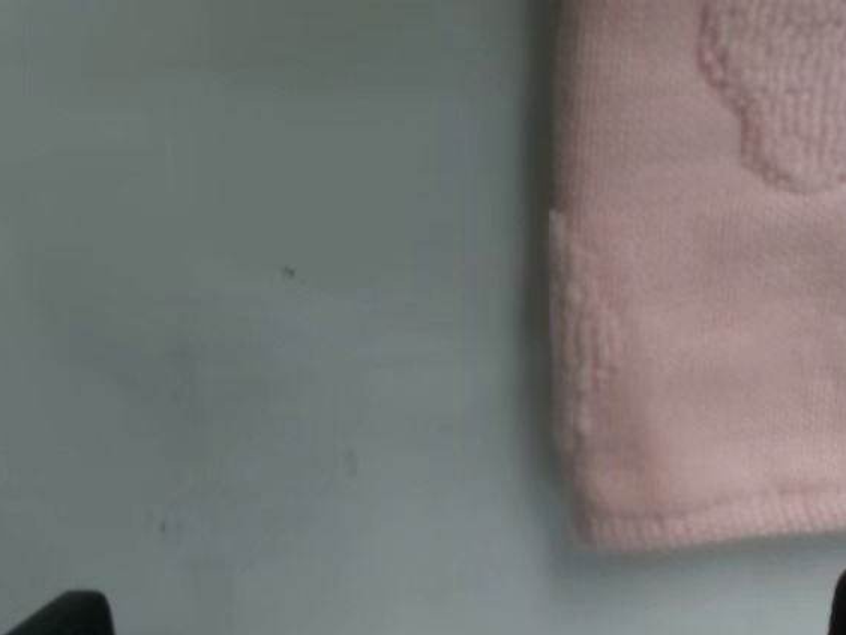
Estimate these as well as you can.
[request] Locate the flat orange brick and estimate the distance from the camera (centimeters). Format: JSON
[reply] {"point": null, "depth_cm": null}
